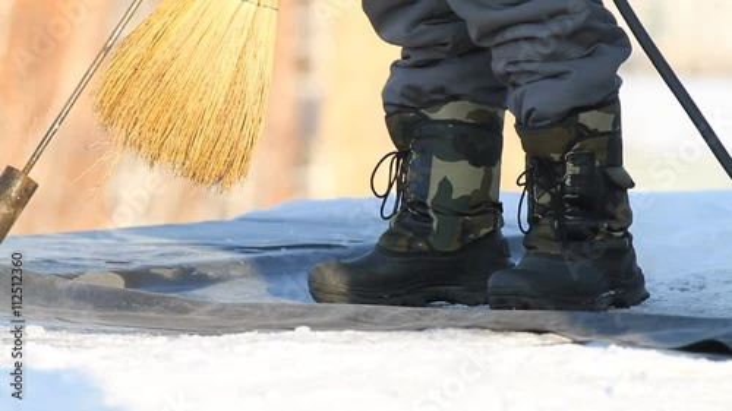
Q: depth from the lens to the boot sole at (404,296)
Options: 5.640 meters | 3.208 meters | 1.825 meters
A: 3.208 meters
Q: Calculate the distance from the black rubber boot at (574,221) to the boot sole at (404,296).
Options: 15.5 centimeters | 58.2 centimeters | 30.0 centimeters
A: 30.0 centimeters
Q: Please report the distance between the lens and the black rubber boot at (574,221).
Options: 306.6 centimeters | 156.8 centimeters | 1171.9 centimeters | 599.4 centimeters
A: 306.6 centimeters
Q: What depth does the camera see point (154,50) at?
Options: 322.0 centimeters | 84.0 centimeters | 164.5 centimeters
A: 322.0 centimeters
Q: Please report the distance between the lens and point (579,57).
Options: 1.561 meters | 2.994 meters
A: 2.994 meters
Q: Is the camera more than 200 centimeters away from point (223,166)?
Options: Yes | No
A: Yes
